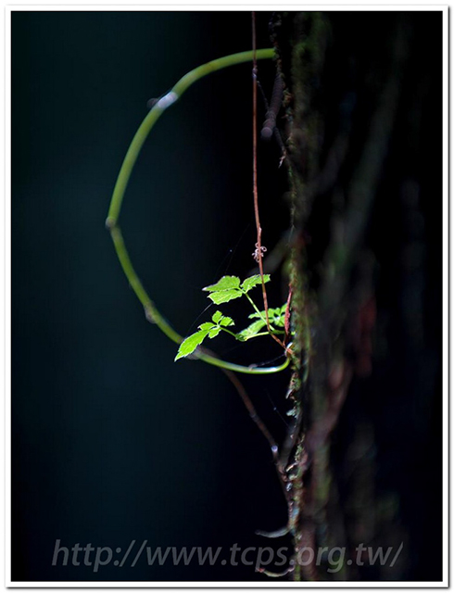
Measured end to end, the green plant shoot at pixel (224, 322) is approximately 7.4 centimeters.
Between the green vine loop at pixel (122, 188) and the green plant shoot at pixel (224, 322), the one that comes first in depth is the green plant shoot.
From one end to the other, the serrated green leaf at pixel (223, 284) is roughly 2.3 centimeters.
